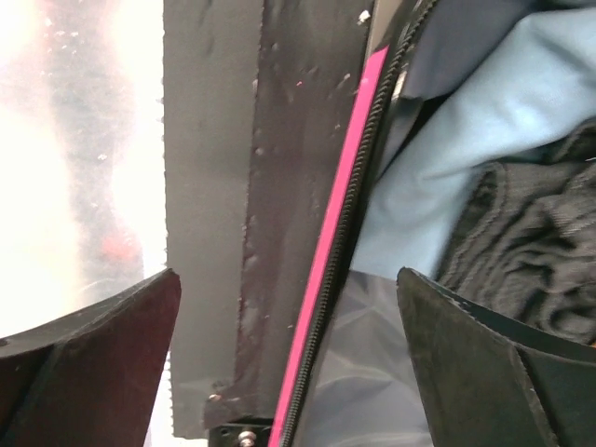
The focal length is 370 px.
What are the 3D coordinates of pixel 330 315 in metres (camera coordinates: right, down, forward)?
(0.013, 0.034, 0.142)

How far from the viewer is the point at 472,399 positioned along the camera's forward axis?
88 mm

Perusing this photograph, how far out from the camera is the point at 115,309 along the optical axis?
0.098 meters

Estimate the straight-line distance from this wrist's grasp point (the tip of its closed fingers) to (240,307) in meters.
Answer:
0.132

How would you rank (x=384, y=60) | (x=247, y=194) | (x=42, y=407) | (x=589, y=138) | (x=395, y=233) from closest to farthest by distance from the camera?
(x=42, y=407) < (x=384, y=60) < (x=589, y=138) < (x=395, y=233) < (x=247, y=194)

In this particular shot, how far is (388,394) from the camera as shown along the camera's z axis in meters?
0.263

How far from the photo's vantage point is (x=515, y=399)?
71 mm

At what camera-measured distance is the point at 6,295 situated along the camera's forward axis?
26.4 cm

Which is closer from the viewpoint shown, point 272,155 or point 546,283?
point 546,283

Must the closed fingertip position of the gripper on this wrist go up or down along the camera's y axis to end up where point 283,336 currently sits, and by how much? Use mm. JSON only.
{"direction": "down", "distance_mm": 65}

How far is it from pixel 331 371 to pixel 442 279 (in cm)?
11.0

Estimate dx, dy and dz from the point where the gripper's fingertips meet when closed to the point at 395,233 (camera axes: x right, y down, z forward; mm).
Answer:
(55, -17, 43)

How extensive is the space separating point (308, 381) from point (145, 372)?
71 millimetres

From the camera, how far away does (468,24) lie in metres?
0.129

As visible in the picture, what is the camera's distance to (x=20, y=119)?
21.7cm

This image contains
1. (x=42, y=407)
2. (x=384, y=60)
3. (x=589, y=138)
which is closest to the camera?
(x=42, y=407)

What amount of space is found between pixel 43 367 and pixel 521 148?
0.168 metres

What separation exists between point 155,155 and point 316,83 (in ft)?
0.351

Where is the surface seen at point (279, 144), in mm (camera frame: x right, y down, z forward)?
(-11, -50, 225)

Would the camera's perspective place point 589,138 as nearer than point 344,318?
Yes

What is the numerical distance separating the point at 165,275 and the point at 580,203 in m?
0.153

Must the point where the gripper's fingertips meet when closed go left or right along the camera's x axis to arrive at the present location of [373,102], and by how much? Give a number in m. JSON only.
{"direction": "right", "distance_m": 0.027}

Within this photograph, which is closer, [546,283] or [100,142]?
[546,283]

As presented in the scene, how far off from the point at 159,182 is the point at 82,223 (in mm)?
64

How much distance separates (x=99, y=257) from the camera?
0.251 metres

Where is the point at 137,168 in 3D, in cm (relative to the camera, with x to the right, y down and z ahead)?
(-10.0, -3.6, 22.7)

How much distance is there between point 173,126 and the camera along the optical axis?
21.7cm
